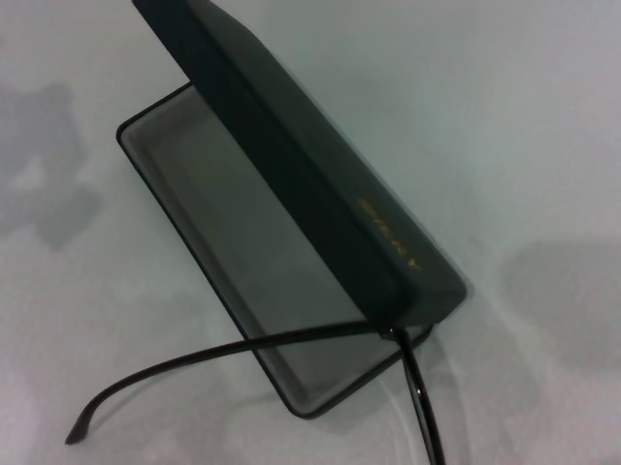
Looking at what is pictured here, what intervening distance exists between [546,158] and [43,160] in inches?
9.17

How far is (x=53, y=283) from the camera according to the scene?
26.2cm

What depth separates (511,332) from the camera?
23.9 centimetres

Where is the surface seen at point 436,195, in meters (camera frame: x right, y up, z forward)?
(0.053, 0.017, 0.261)

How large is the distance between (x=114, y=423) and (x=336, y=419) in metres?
0.090

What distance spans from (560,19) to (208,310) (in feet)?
0.715

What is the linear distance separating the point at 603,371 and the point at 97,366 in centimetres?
20.4

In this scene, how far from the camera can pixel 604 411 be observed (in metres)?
0.225

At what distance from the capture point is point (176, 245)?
0.262m

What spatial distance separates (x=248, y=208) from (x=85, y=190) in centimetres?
7.8

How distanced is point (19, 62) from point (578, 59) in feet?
0.902

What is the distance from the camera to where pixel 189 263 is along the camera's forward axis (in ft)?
0.849

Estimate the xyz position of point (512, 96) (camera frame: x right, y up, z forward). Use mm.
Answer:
(92, 65, 277)

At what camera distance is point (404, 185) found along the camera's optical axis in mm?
262

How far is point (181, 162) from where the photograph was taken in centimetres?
27.3

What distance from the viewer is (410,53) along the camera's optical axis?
0.287 m

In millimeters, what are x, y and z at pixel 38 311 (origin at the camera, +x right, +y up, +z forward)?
(-121, -34, 259)

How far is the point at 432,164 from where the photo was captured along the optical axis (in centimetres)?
26.6
